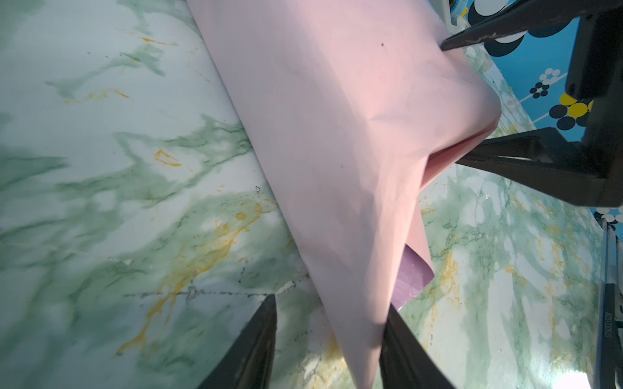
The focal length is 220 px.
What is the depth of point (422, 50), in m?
0.111
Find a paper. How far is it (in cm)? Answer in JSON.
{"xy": [353, 100], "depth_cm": 7.4}
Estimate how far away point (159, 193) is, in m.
0.103
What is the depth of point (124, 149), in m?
0.103
